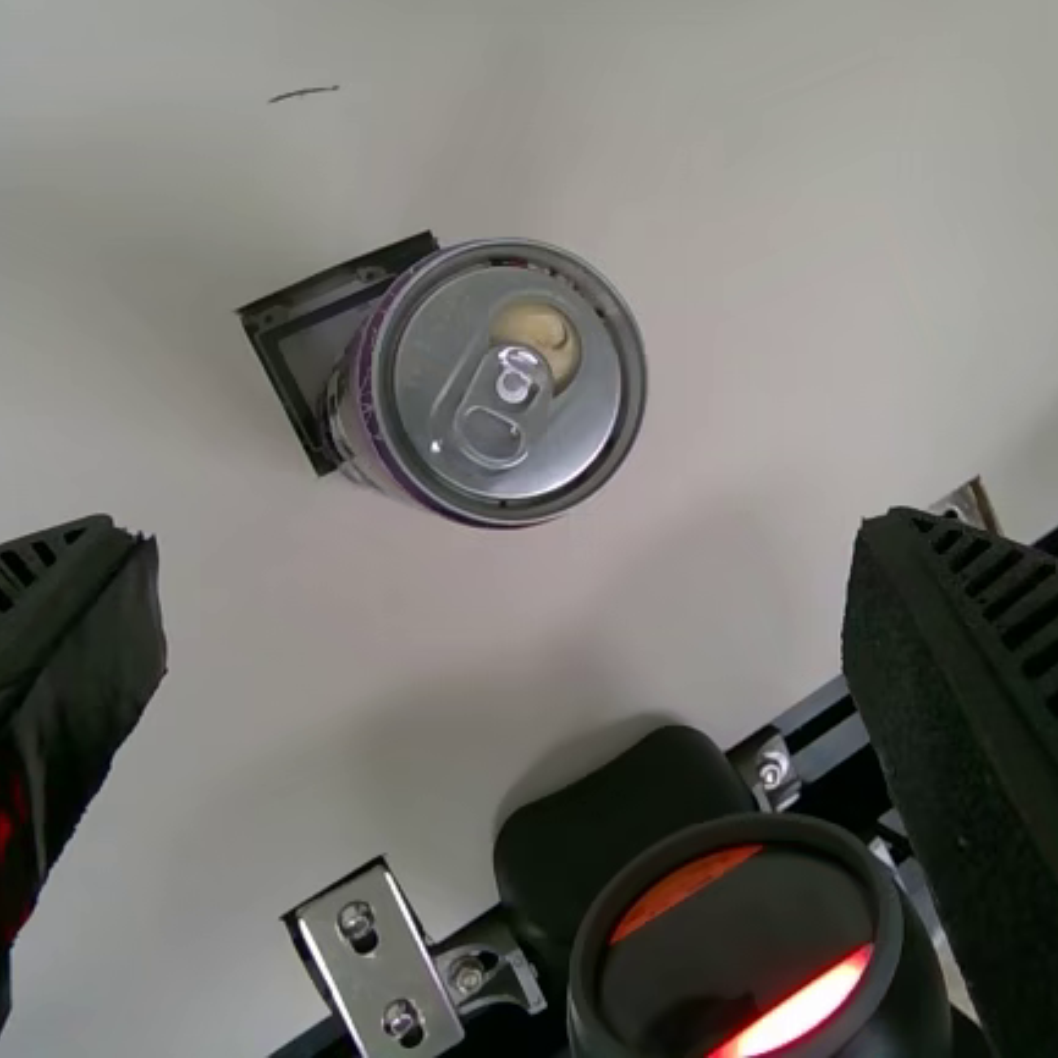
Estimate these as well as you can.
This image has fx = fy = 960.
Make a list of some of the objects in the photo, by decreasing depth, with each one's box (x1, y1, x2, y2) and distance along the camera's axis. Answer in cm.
metal bracket: [924, 476, 1002, 535]; 39.8 cm
metal bracket: [728, 728, 801, 811]; 37.1 cm
metal bracket: [286, 858, 545, 1058]; 32.3 cm
black square bracket: [237, 232, 440, 476]; 31.4 cm
silver soda can: [325, 239, 648, 528]; 17.9 cm

